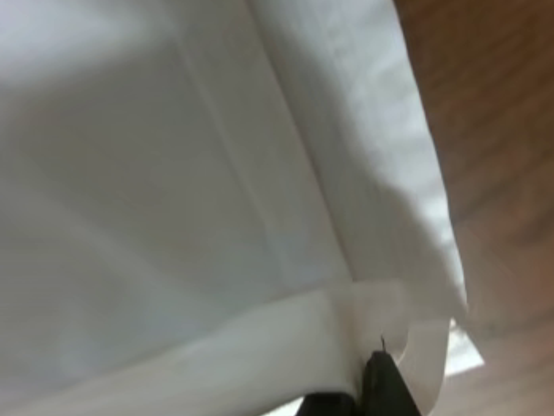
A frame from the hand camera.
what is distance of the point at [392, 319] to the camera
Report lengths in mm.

About 172 mm

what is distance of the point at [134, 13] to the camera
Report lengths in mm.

About 128 mm

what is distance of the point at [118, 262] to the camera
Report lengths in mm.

About 164 mm

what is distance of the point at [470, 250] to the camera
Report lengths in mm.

About 162 mm

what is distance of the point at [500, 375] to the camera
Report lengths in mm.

About 191 mm

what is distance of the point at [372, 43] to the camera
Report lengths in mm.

About 130 mm

